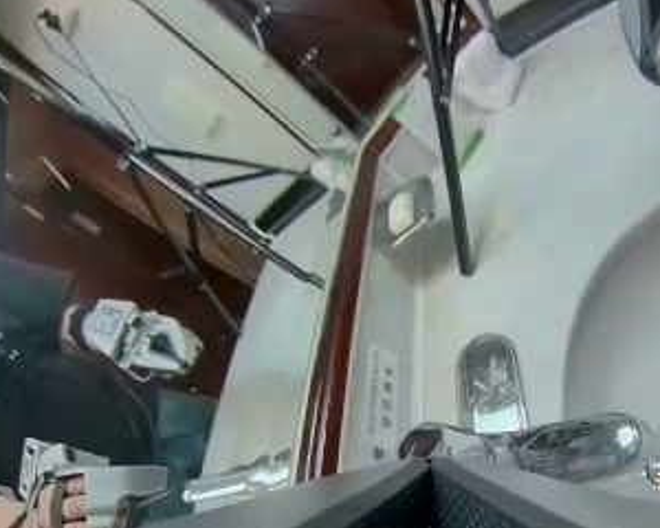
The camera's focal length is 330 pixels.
[request] Need to know how much deeper pixel 364,9 is than the spout near 575,445. Give it in m. A rough figure will do. Leave out the unit.
[reply] 0.50
[request] Tell me how much more distant pixel 174,130 is than pixel 595,463. Give it in m. A rough figure will do. Leave out the unit.
[reply] 0.73
[request] Which is closest to the camera between pixel 258,232 and pixel 383,20?
[reply] pixel 383,20
[request] Which would the camera see as farther away: pixel 458,357 or pixel 234,192?
[reply] pixel 234,192
[request] Taking depth into account, what's the distance between pixel 458,357 and pixel 174,130, in m? A rough figure will do. Leave out the unit.
[reply] 0.86
